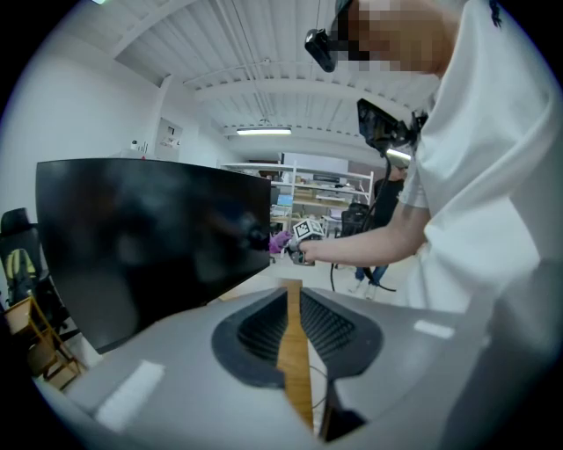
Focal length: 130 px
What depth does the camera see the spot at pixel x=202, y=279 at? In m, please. Seen from the camera, the spot at pixel x=202, y=279 lies at a depth of 0.268 m.
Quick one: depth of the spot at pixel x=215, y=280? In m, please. The z-distance from the camera to the spot at pixel x=215, y=280 is 0.297 m.
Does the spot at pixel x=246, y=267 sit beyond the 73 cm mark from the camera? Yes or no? no
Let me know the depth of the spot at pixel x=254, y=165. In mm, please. In this image, the depth of the spot at pixel x=254, y=165 is roughly 2800 mm.
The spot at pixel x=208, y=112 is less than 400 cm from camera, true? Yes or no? yes
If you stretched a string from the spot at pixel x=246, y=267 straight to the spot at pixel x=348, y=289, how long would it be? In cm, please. The distance from the spot at pixel x=246, y=267 to the spot at pixel x=348, y=289 is 163.2 cm.
